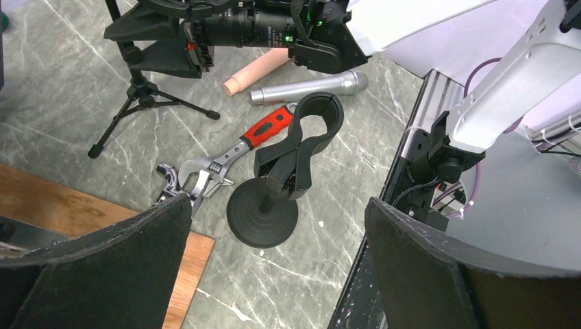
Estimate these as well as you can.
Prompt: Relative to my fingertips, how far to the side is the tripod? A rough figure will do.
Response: 232mm left

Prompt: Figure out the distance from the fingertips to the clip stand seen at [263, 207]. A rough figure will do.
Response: 293mm

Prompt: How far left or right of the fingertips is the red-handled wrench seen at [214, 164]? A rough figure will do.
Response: 113mm left

